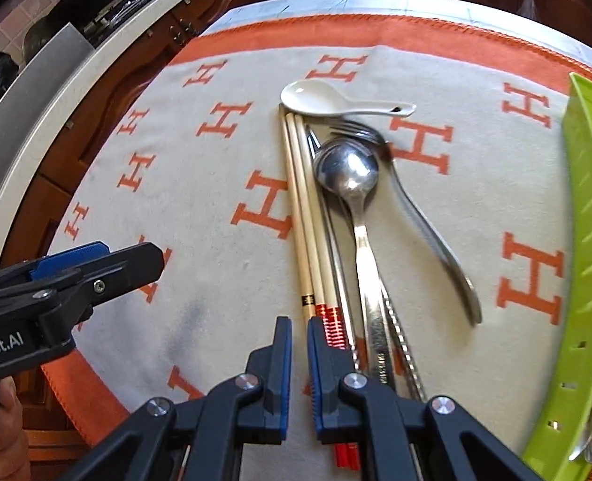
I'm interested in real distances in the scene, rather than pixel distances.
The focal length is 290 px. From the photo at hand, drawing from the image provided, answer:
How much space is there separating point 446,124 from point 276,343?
0.182 metres

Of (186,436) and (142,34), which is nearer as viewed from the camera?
(186,436)

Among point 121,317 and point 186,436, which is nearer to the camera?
point 186,436

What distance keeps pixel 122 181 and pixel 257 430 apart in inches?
11.56

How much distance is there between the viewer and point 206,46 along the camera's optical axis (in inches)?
13.53

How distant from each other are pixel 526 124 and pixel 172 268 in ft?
0.952

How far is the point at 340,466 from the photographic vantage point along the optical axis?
111 millimetres

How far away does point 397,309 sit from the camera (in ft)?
0.461

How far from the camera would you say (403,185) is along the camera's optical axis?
0.166 metres

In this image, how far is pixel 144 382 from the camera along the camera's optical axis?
0.549 feet

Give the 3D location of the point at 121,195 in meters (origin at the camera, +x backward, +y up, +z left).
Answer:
(-0.257, 0.048, 0.182)

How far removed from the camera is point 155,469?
4.3 centimetres

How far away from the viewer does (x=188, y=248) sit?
199mm

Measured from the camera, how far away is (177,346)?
0.171 m

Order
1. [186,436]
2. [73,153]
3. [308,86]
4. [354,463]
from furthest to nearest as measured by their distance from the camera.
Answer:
1. [73,153]
2. [308,86]
3. [354,463]
4. [186,436]

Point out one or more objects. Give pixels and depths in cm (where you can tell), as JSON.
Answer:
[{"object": "white soup spoon", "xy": [319, 101], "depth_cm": 20.7}, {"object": "fork", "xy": [356, 129], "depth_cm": 18.9}, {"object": "chopsticks", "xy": [303, 217], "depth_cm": 17.3}, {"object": "green tray", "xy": [588, 152]}, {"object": "steel spoon", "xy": [348, 171], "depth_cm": 16.9}]

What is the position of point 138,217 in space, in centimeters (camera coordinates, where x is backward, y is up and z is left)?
(-23.3, 2.2, 14.3)

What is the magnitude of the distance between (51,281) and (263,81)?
0.832 feet
